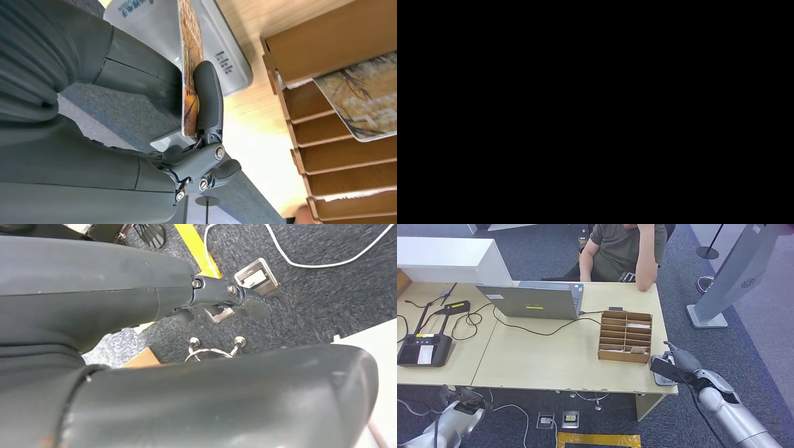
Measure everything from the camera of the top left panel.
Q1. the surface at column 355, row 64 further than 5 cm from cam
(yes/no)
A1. yes

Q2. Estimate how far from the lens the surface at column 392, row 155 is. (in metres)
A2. Approximately 0.137 m.

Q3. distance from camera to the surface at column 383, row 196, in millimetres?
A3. It's roughly 156 mm from the lens.

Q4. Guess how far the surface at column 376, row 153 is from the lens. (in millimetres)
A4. Estimated at 142 mm.

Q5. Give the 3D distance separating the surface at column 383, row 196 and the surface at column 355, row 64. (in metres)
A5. They're about 0.110 m apart.

